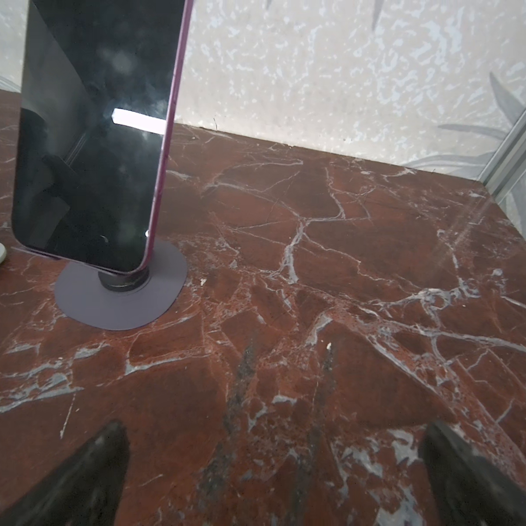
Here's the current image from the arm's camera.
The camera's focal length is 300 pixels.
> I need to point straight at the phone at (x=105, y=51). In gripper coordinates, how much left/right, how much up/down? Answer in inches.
2.9in left; 4.3in up
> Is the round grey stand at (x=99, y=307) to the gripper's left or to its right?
Left
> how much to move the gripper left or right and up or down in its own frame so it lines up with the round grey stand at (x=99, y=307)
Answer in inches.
4.4in left; 1.0in down
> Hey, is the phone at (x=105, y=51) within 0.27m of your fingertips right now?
Yes
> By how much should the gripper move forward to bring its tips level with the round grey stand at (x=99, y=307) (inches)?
4.1in
